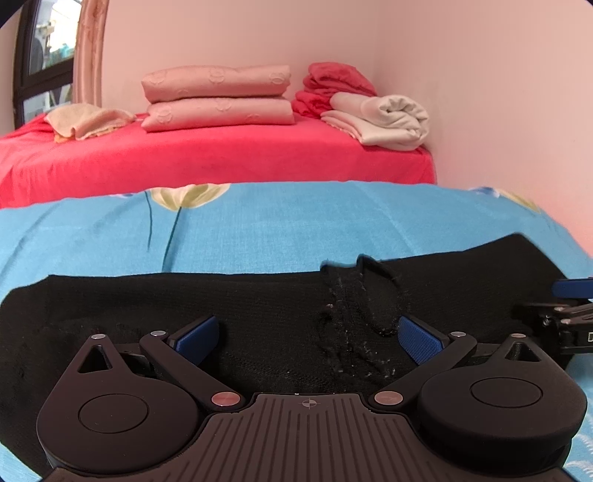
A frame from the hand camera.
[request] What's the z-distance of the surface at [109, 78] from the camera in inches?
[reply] 36.7in.
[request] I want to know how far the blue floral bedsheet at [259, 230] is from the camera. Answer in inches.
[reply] 10.3in.
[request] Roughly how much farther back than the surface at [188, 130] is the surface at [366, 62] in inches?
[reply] 19.9in.
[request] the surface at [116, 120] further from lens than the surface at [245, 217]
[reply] Yes.
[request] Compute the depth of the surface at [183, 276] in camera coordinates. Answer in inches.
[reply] 6.9in.
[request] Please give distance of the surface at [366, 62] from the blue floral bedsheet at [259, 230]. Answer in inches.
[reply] 56.3in.
